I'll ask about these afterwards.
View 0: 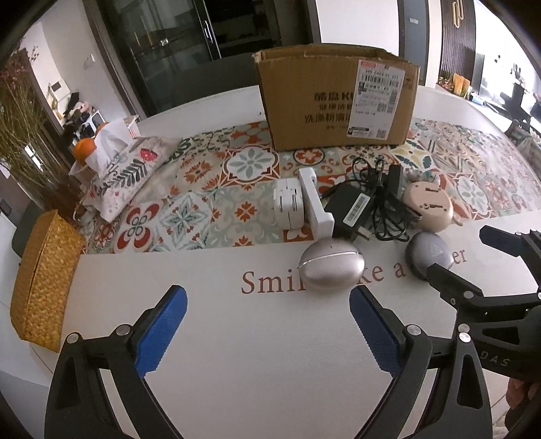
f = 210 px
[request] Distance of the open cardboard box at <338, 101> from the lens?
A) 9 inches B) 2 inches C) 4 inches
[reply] A
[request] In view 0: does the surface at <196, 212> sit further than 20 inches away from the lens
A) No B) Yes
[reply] A
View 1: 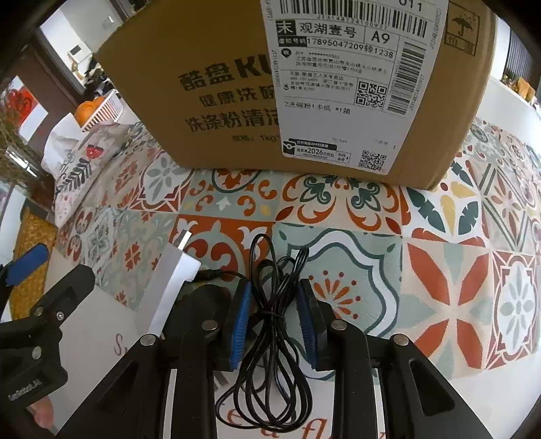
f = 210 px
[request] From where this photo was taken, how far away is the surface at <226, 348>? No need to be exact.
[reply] 3 inches
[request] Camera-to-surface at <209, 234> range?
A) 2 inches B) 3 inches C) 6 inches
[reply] C
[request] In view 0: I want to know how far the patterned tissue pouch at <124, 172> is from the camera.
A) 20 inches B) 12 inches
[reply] B
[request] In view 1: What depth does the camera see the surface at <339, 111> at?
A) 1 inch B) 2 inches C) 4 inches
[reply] C
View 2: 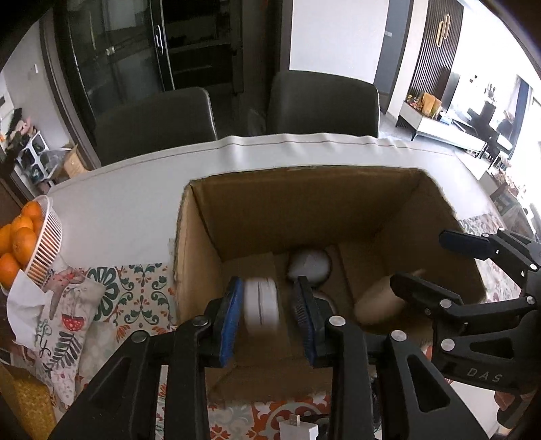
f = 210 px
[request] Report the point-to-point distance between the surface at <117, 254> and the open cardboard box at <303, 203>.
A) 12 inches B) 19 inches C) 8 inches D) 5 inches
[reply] A
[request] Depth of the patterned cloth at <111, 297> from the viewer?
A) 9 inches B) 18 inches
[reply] A
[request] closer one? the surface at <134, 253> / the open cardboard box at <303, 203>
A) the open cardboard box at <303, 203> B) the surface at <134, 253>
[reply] A
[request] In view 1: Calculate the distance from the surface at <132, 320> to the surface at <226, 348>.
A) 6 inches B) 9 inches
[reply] A
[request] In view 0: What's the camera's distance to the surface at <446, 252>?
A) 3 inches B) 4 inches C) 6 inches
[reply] C
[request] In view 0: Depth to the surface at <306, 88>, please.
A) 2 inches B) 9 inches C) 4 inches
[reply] B
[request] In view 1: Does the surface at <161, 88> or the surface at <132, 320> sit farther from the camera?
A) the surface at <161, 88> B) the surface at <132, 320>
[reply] B
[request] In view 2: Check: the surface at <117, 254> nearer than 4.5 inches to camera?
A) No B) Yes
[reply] A
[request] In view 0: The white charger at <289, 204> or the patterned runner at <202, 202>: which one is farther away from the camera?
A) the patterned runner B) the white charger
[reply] A
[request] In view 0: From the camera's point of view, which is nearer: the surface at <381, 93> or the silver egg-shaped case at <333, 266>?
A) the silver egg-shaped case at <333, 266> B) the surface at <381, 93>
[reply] A
